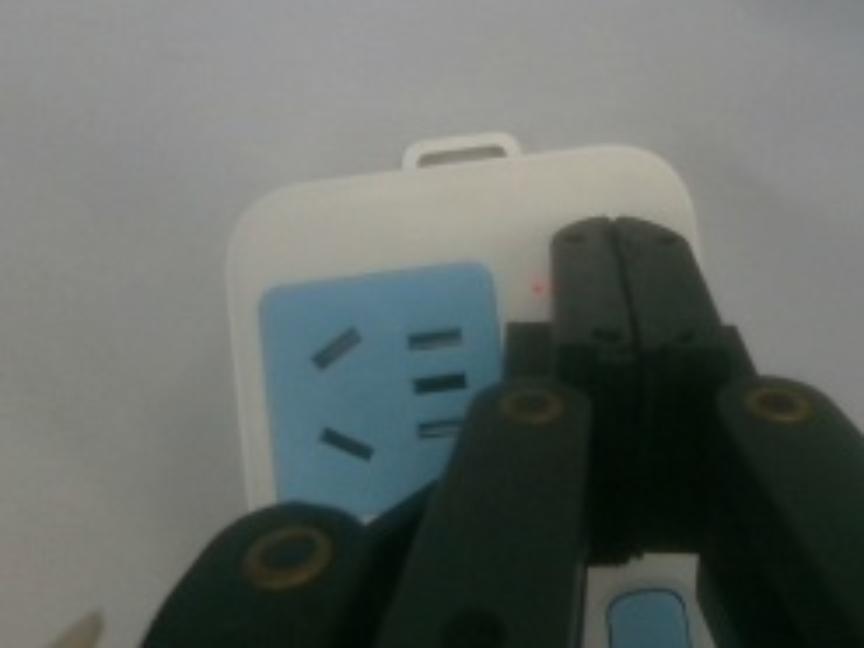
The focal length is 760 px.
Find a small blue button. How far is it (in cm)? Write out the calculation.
Location: (645, 611)
Edge pixels: (610, 619), (683, 619)
Size in the image = 683 - 610 = 73 px
Real size ≈ 1.0 cm
Distance from the camera = focal length * real size / size in the image = 760 * 1.0 / 73 = 10.4 cm
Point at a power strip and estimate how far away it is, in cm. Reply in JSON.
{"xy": [390, 264], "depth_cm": 11.3}
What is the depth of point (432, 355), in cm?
11.2
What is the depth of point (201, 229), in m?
0.14
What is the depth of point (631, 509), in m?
0.08
